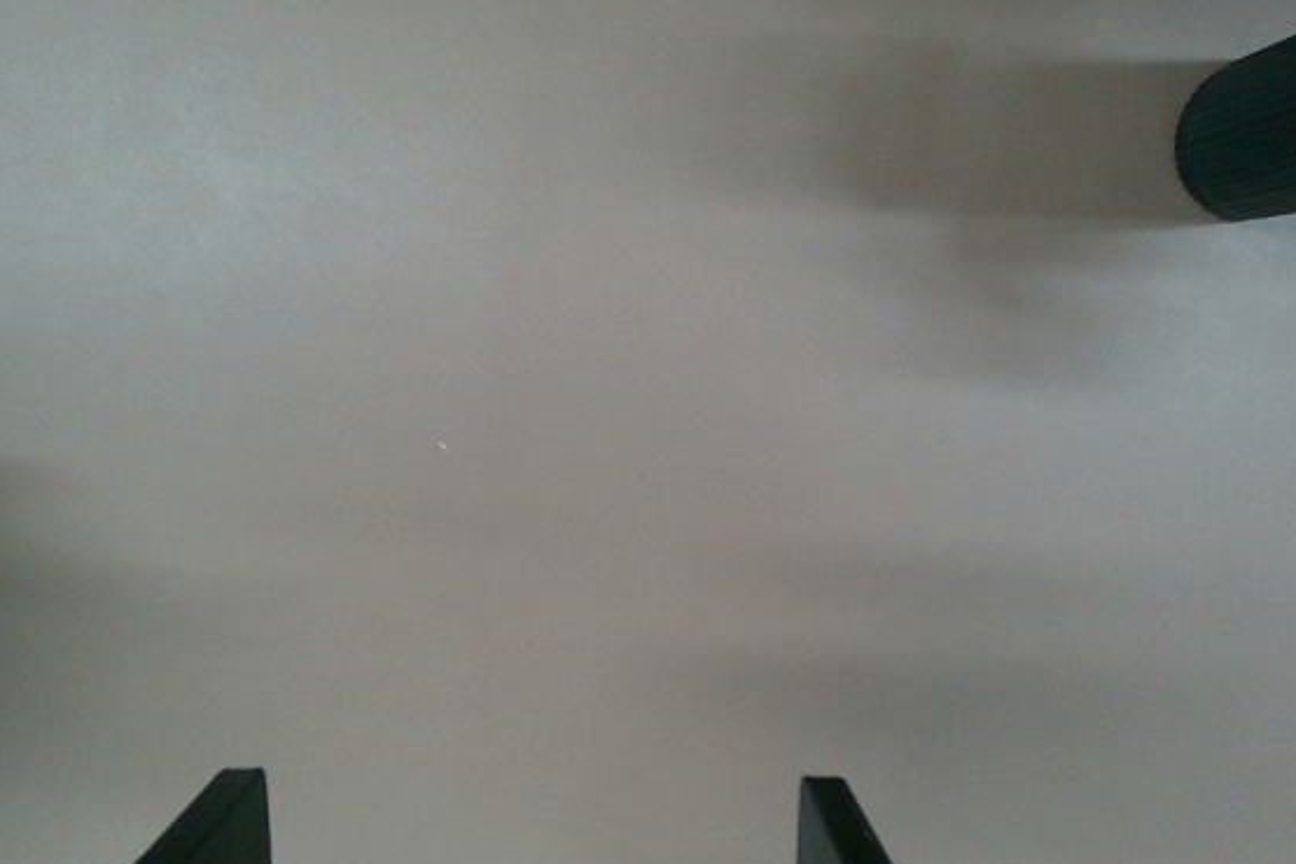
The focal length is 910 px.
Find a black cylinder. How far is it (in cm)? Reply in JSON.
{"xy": [1262, 141], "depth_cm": 45.6}
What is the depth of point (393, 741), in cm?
59.4
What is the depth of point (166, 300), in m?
0.55
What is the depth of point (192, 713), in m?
0.59
